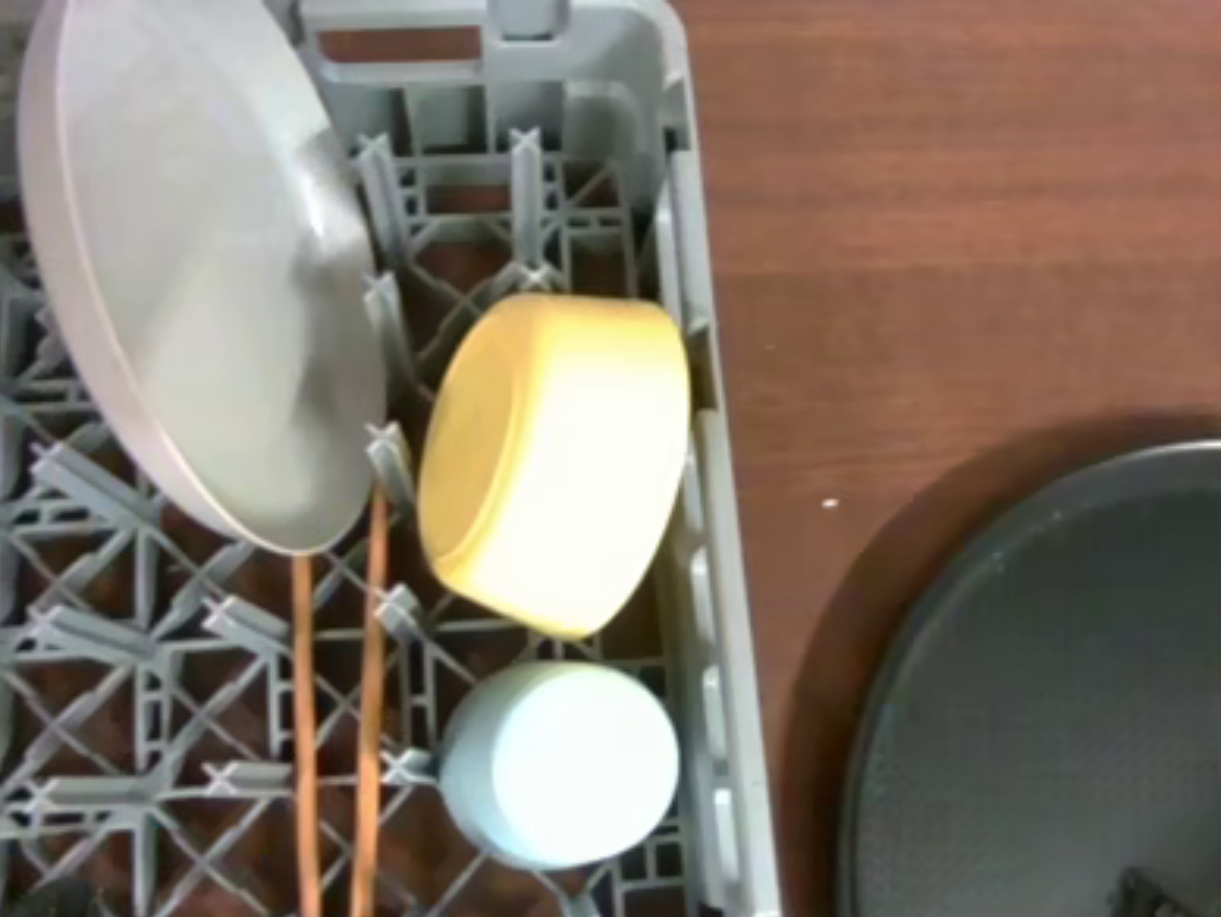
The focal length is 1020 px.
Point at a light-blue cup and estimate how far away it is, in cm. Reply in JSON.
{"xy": [560, 758], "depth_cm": 30.0}
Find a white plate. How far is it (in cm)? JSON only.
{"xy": [199, 284], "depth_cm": 33.1}
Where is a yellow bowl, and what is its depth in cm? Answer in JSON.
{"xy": [560, 456], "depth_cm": 29.4}
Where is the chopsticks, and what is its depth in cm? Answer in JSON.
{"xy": [368, 821], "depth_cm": 37.1}
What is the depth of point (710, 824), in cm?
34.5
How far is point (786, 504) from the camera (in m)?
0.434
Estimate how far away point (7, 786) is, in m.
0.370
